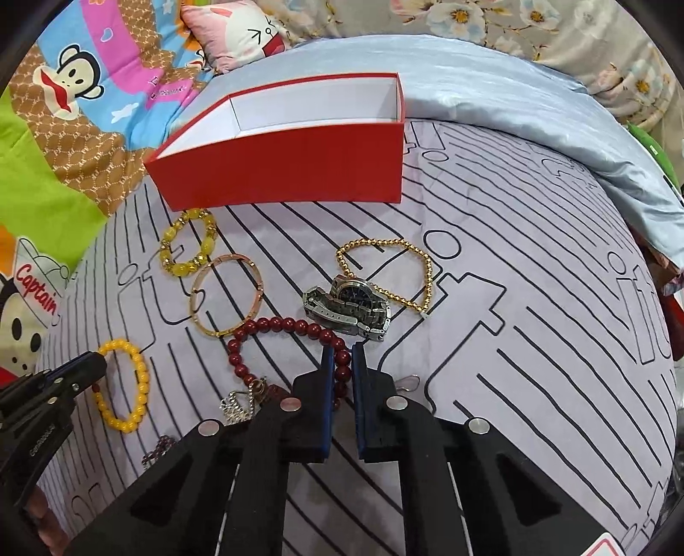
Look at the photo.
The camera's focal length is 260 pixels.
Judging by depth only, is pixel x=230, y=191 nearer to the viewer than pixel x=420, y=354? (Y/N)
N.
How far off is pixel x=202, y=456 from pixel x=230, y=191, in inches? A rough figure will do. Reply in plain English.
That's roughly 8 in.
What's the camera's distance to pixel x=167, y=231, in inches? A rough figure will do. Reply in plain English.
Maybe 8 in.
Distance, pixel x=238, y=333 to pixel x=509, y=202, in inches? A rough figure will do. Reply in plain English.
Estimated: 9 in.
